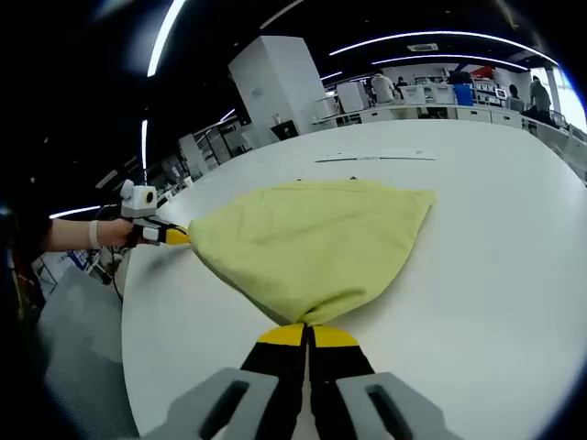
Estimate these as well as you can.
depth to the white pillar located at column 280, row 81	210.7 cm
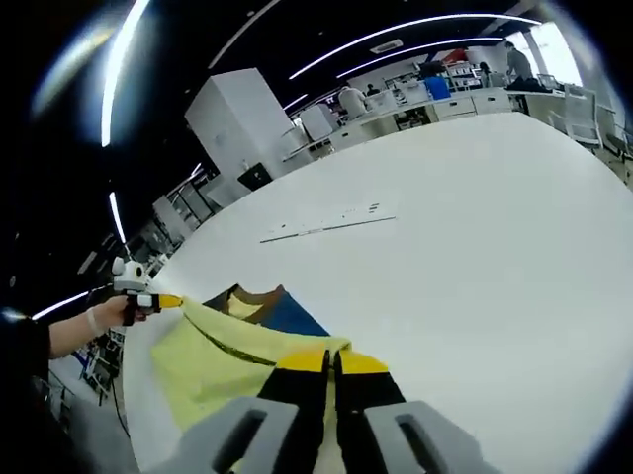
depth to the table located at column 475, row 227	18.5 cm
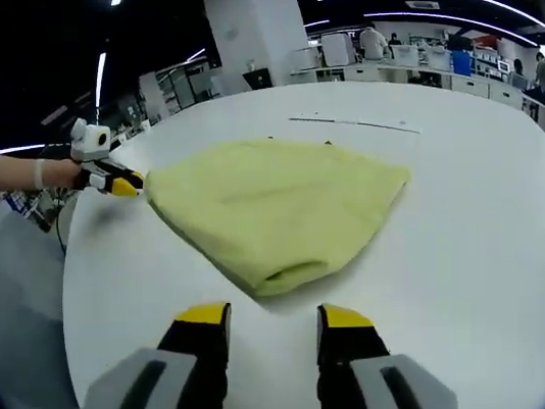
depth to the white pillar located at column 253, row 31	211.6 cm
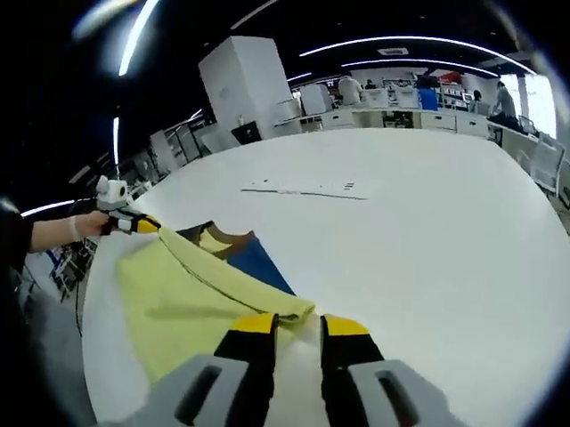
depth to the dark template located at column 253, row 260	21.4 cm
